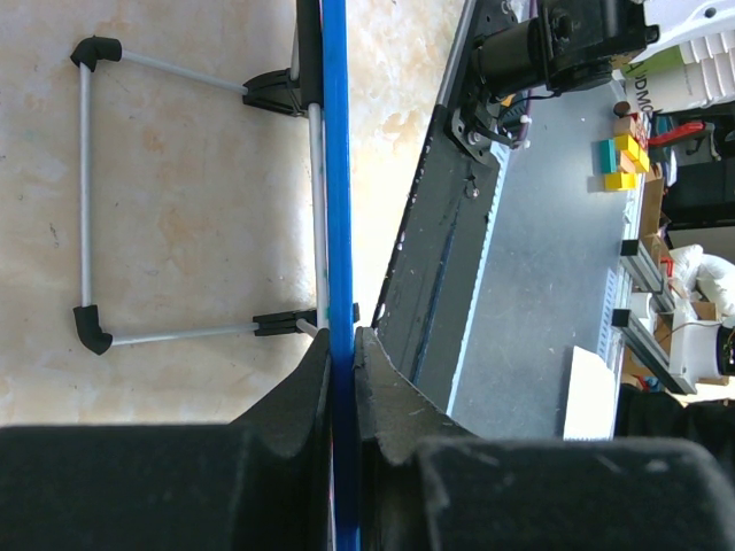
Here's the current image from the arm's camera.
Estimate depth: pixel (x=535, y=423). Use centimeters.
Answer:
60 centimeters
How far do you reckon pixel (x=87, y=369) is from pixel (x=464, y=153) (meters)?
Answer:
0.39 meters
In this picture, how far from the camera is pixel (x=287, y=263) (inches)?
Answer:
13 inches
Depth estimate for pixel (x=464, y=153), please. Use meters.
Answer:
0.50 meters
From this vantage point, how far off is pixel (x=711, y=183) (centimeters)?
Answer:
393 centimeters
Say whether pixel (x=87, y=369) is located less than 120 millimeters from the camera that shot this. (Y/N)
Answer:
N
